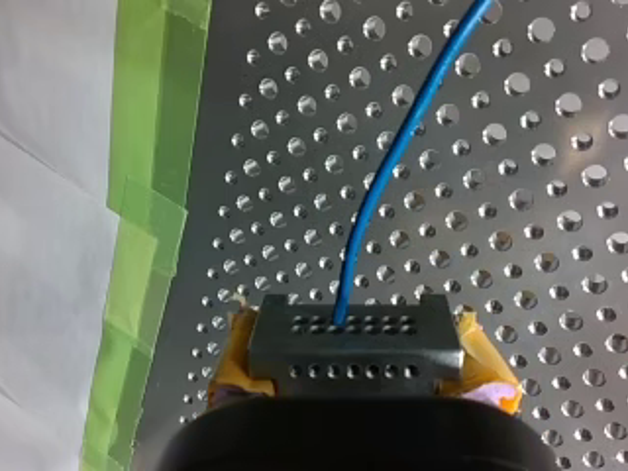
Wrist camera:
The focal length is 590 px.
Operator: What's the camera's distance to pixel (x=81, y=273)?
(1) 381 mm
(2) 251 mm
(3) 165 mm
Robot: 1
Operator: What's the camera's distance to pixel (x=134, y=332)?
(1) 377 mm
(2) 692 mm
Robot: 1
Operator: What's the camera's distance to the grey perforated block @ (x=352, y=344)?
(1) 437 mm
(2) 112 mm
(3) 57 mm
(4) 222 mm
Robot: 2
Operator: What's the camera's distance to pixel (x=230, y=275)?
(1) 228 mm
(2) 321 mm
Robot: 2
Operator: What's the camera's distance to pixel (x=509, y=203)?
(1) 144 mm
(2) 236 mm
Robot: 2
